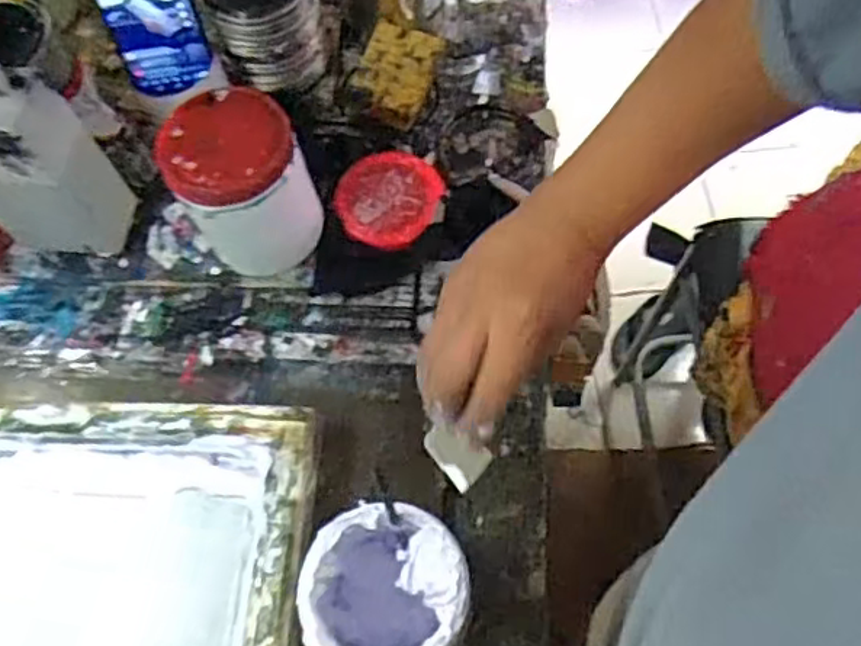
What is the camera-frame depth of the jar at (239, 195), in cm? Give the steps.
Opposite edges: (200, 93), (281, 276)
Physical span across the view ≈ 16.8 cm
Span in the image = √((281 - 200)² + (276 - 93)²) = 200 px
Focal length ≈ 810 px
Depth = focal length × physical span / span in the image = 810 × 16.8 / 200 = 68.0 cm
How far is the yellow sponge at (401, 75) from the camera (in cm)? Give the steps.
Opposite edges: (421, 28), (382, 124)
Physical span across the view ≈ 10.1 cm
Span in the image = √((421 - 382)² + (124 - 28)²) = 104 px
Depth = focal length × physical span / span in the image = 810 × 10.1 / 104 = 78.7 cm
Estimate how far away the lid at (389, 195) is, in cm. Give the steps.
Opposite edges: (332, 199), (444, 199)
Physical span across the view ≈ 10.4 cm
Span in the image = 444 - 332 = 112 px
Depth = focal length × physical span / span in the image = 810 × 10.4 / 112 = 75.2 cm
